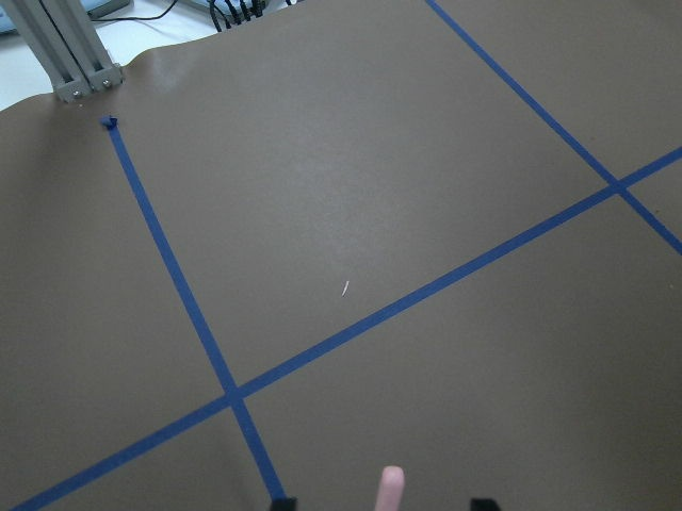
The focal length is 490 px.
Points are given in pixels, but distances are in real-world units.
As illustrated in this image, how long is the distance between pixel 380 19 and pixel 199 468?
517mm

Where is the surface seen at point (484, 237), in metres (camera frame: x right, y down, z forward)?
(0.128, -0.014, 0.443)

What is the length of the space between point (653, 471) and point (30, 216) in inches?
22.22

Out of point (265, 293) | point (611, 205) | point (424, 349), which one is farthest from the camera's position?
point (611, 205)

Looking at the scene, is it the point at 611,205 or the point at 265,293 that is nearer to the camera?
the point at 265,293

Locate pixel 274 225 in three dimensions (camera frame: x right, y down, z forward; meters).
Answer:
(-0.063, -0.027, 0.456)

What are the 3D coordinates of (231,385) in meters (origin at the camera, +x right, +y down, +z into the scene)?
(-0.086, 0.103, 0.386)

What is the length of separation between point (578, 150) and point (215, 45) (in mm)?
416

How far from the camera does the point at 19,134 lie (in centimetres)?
51.7

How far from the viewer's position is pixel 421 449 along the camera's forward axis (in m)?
0.36

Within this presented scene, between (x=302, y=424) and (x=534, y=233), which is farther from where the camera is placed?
(x=534, y=233)

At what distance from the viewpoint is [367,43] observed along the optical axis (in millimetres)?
571

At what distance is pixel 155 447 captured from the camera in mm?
365

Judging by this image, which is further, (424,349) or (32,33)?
(32,33)

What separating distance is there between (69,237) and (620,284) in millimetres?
491

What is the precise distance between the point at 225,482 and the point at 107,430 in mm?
101

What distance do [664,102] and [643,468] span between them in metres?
0.37

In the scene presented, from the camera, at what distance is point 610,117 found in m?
0.51

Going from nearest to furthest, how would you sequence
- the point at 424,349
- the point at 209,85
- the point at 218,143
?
1. the point at 424,349
2. the point at 218,143
3. the point at 209,85

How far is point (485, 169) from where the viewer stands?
18.84 inches

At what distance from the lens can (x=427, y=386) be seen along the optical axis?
1.248 feet

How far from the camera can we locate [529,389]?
377 millimetres

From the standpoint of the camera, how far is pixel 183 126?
517 mm
